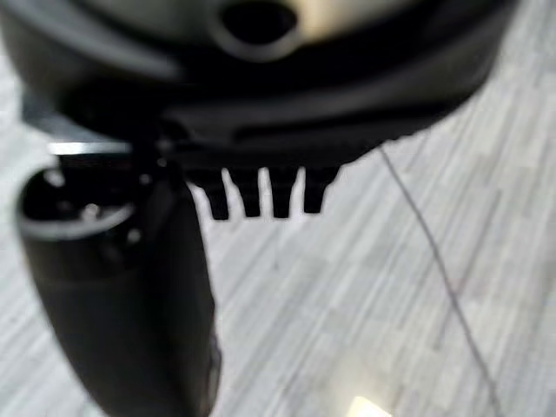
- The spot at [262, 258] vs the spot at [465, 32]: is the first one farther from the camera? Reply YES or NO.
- YES.
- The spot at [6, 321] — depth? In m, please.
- Close to 0.66m.
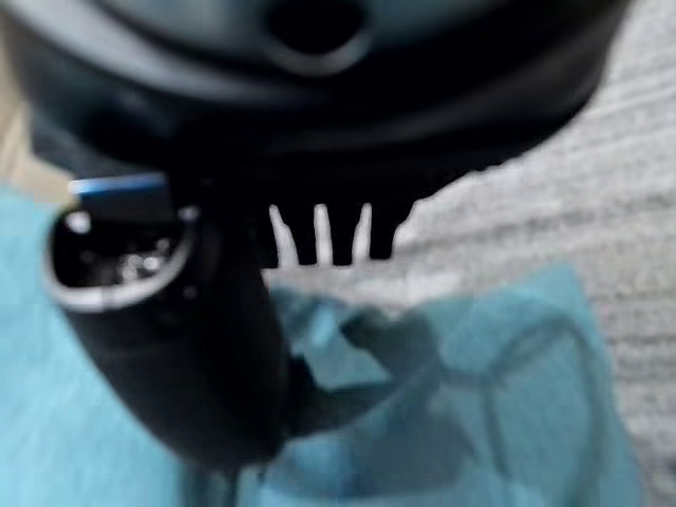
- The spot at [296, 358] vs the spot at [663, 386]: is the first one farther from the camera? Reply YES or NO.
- NO.
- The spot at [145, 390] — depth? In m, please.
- Close to 0.07m.
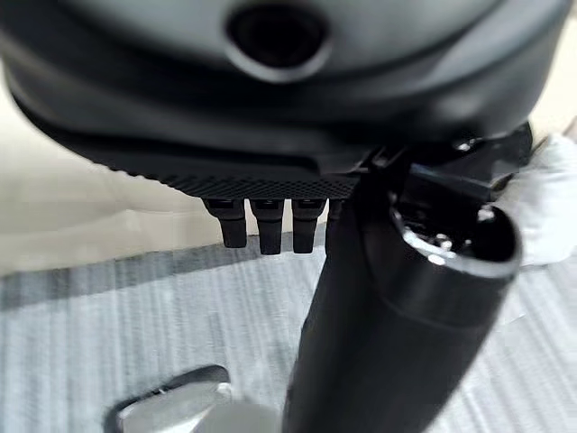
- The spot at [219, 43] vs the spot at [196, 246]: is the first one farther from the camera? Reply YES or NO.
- NO.
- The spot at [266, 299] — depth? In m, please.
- Close to 0.66m.
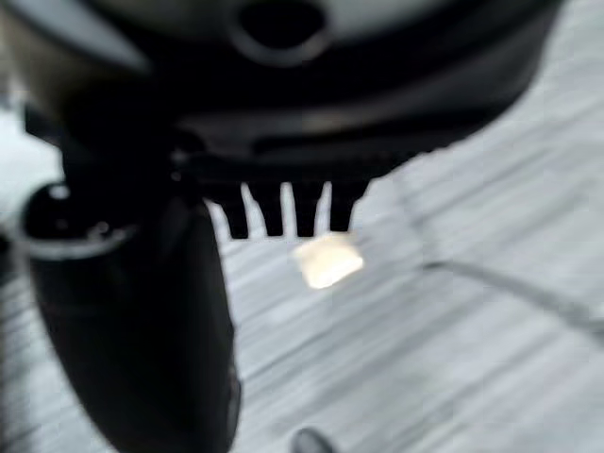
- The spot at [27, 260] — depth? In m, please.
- Close to 0.06m.
